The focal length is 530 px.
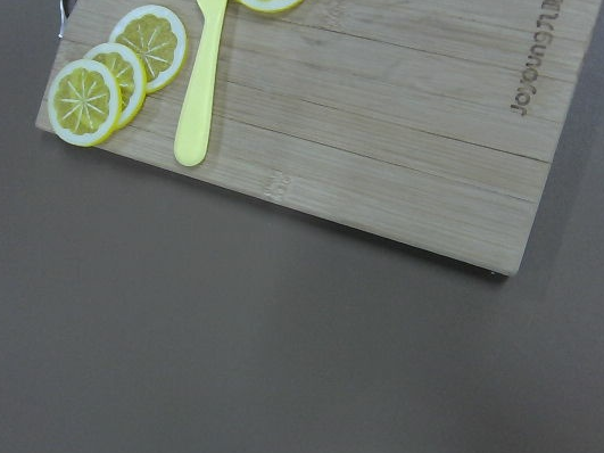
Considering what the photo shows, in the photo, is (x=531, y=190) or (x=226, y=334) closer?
(x=531, y=190)

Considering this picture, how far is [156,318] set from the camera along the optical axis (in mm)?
350

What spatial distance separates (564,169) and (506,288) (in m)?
0.07

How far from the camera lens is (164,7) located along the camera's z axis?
0.34 metres

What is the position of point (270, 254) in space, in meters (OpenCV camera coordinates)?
(-0.020, 0.018, 0.332)

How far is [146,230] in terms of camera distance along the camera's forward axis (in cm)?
35.5

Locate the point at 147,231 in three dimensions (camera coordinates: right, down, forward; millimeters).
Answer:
(-104, 3, 355)

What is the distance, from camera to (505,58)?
28.5cm

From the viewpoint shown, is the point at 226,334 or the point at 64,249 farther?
the point at 64,249

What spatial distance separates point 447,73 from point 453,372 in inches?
6.65

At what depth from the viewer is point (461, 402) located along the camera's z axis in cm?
29.8

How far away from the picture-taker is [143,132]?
0.34m

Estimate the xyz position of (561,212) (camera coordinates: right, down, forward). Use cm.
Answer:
(14.3, -0.8, 28.9)

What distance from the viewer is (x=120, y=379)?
1.161ft

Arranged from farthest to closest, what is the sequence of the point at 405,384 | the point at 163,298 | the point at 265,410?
the point at 163,298
the point at 265,410
the point at 405,384

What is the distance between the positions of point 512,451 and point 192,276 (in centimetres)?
21.4

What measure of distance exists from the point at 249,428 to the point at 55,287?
0.554 ft

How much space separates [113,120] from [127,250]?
8.8 centimetres

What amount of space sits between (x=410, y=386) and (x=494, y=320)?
0.06 meters

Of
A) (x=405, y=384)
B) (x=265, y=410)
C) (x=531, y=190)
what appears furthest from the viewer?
(x=265, y=410)

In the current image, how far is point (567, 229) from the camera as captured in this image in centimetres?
28.8

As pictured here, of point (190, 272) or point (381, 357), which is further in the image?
point (190, 272)

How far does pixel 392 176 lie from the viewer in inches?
11.75
